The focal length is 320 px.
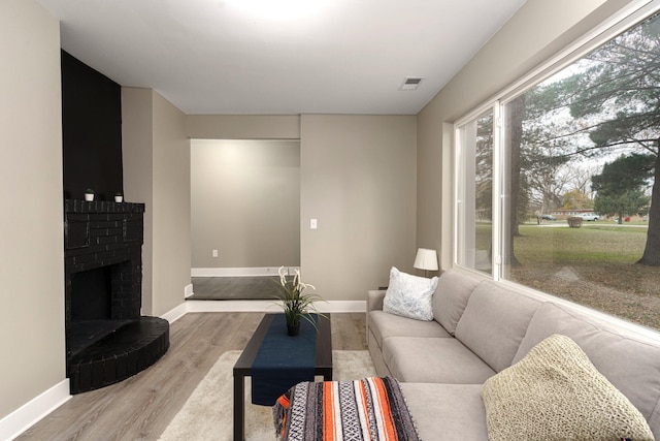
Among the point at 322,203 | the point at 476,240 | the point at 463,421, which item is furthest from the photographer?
the point at 322,203

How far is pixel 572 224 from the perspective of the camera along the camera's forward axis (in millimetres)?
1875

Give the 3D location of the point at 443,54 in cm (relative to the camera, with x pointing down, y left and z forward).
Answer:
(-141, -97, 271)

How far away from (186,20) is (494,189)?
263cm

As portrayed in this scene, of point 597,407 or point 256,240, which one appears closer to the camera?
point 597,407

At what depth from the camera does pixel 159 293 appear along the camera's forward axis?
11.9 ft

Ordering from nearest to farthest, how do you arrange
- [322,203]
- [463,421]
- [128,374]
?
[463,421] → [128,374] → [322,203]

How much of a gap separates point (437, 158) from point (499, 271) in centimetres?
156

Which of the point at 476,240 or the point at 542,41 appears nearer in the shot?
the point at 542,41

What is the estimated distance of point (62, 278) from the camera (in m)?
2.26

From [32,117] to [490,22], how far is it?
3.11 meters

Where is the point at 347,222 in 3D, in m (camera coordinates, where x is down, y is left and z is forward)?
(0.03, -0.23, 4.38)

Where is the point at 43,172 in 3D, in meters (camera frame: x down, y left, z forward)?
(-0.31, 1.88, 2.10)

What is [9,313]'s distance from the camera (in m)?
1.86

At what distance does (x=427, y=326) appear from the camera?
253 cm

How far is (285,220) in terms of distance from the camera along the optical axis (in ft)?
20.2

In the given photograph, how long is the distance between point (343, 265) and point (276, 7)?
10.2ft

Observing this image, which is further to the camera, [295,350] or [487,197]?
[487,197]

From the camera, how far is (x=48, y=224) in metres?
2.14

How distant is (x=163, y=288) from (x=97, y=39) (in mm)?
2522

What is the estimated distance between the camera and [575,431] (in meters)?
1.03

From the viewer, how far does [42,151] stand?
209 cm

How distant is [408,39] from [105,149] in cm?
304
